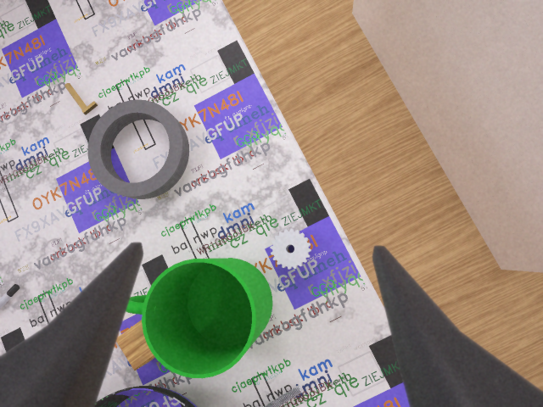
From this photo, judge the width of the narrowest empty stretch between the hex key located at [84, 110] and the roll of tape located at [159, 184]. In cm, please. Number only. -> 2.6
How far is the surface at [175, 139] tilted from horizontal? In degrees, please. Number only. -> 0
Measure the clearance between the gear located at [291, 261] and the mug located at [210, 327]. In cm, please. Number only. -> 2.0
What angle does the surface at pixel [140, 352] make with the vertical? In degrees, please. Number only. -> 90
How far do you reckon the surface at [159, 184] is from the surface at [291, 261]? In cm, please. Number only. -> 15.8
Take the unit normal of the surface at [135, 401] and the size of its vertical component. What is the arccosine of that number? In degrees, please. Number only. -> 0
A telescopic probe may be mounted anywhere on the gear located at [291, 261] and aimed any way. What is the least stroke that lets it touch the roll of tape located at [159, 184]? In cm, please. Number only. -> 12.3
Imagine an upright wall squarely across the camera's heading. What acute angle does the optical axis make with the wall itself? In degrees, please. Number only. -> 9
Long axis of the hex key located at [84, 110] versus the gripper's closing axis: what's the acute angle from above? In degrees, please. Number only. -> 51
